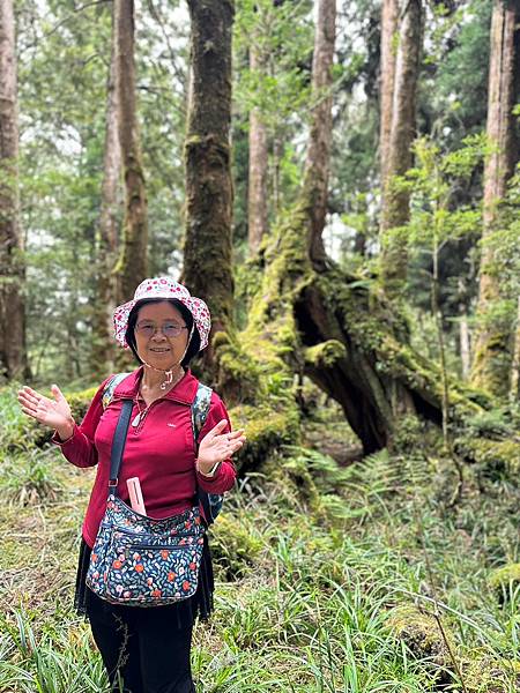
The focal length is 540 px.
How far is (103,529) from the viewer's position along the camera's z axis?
206 centimetres

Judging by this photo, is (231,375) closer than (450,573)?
No

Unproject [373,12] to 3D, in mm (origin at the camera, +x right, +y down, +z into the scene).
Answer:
(3178, -9339, 15180)

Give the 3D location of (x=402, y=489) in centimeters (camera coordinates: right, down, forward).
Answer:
(174, 174, 662)

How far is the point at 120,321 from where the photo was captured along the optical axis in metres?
2.32

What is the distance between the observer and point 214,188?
5742 millimetres

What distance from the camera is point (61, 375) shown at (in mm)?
17719

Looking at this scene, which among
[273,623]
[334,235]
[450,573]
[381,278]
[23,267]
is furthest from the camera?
[334,235]

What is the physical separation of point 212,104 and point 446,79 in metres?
11.3

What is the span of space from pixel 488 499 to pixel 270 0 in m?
8.41

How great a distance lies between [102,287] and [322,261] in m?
7.67

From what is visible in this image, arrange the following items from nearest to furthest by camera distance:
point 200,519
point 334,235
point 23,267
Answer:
1. point 200,519
2. point 23,267
3. point 334,235

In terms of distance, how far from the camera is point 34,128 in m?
18.2

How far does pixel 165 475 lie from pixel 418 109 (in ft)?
53.3

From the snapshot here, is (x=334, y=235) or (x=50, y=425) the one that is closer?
(x=50, y=425)

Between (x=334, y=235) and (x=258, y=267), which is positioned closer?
(x=258, y=267)

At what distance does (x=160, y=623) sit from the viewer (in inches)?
81.3

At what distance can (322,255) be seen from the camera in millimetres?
8773

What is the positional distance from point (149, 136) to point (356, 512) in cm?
1555

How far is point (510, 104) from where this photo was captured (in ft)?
32.5

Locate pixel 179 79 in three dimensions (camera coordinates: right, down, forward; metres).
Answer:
(-2.33, -7.76, 15.77)

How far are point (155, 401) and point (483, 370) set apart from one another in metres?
8.58

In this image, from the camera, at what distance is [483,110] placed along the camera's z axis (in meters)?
14.8
